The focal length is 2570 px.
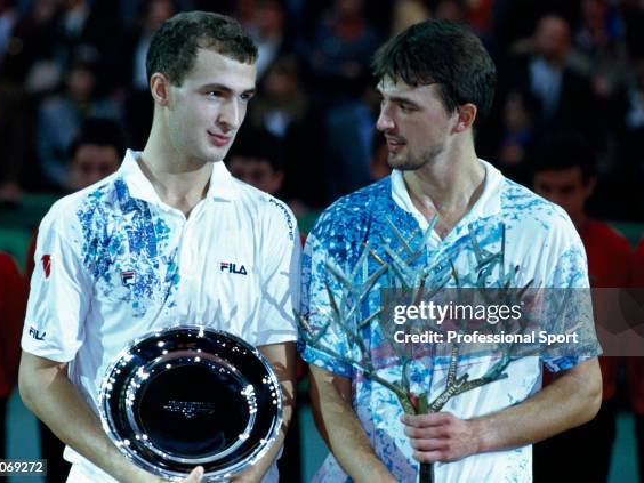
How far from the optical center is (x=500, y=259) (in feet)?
24.6

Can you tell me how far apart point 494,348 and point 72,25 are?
14.4m

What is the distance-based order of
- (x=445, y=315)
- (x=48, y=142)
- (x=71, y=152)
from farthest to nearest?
(x=48, y=142), (x=71, y=152), (x=445, y=315)

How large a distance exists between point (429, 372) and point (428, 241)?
412 millimetres

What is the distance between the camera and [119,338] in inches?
298

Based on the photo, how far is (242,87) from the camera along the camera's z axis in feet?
24.6

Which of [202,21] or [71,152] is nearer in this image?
[202,21]

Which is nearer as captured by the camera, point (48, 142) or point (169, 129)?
point (169, 129)

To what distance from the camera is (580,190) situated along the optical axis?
11.7 m

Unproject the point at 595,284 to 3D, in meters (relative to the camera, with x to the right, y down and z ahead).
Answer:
(1.21, 0.19, 11.36)

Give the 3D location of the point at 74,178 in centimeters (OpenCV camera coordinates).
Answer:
(-124, -32, 1293)

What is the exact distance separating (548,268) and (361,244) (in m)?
0.57

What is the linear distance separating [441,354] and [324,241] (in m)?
0.52

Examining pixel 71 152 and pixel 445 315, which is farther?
pixel 71 152

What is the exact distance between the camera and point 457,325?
7501mm

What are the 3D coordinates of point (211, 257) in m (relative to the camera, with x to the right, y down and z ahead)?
(-0.33, 0.05, 7.62)

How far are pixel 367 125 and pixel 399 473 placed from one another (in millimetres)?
10537

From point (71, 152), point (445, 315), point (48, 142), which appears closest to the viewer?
point (445, 315)

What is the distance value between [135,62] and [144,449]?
13.3m

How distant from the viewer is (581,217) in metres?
11.7

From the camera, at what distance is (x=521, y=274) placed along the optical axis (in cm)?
757

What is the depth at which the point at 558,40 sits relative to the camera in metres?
18.4

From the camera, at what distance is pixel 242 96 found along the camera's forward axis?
7.55m
